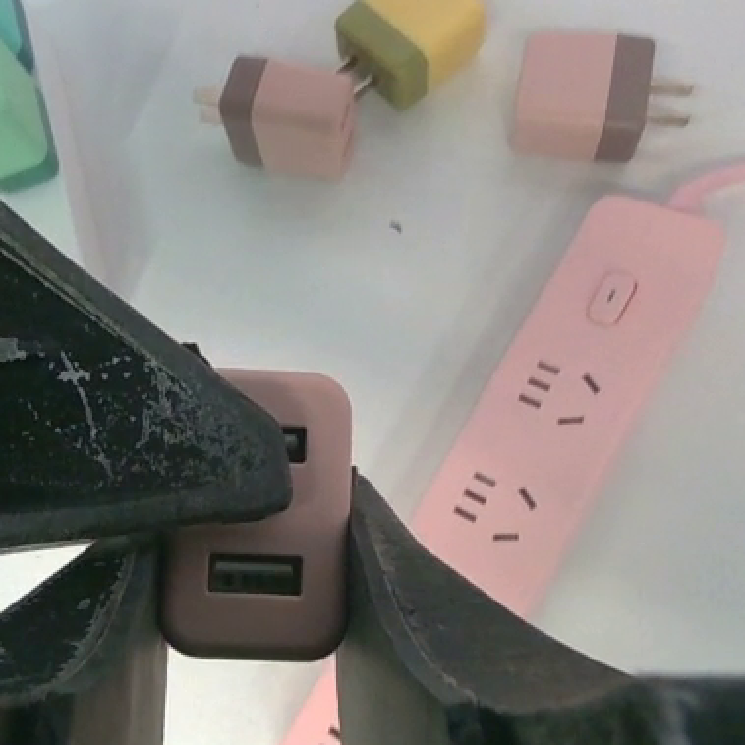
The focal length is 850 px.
Going sideways from the left border of the picture to the pink power strip, would the path cross the seated pink plug at pixel (280,107)'s horizontal position?
yes
Suppose a robot labels objects in order along a horizontal pass, and the pink power strip gets an earlier label than the seated pink plug at pixel (280,107). Did it start at the left or right?
right
If the image is revealed gradually from the bottom up, which of the pink power strip or the seated pink plug at pixel (280,107) appears last?
the seated pink plug
